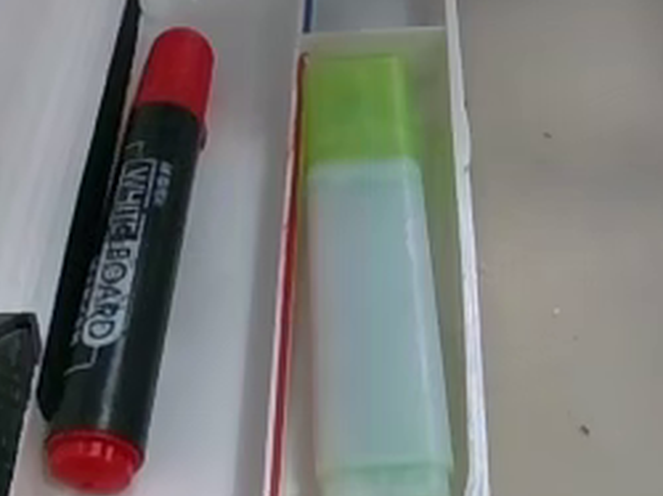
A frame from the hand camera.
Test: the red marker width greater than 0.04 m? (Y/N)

N

